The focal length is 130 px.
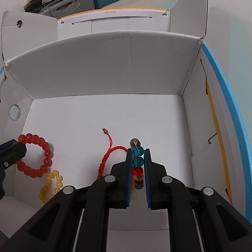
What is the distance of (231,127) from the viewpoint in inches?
3.37

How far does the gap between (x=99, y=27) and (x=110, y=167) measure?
364 mm

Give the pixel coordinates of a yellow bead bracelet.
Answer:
(51,186)

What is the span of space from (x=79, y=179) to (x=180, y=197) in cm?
16.2

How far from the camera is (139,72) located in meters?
0.188

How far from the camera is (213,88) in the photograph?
113 mm

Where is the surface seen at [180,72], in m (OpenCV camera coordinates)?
(0.081, -0.081, 0.178)

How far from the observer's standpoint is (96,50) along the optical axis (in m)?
0.156

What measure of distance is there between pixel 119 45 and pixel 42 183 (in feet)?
0.794

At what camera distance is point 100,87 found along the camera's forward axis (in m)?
0.223

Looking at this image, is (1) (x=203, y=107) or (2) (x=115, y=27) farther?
(2) (x=115, y=27)

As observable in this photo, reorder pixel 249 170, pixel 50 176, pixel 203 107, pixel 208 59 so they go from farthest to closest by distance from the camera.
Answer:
pixel 50 176 > pixel 203 107 > pixel 208 59 > pixel 249 170

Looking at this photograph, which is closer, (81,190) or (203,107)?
(81,190)

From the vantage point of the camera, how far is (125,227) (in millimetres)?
147

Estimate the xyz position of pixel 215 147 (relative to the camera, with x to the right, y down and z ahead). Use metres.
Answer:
(0.090, 0.023, 0.113)

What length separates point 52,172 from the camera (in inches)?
7.22

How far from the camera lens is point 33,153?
203mm

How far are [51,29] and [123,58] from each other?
310 millimetres
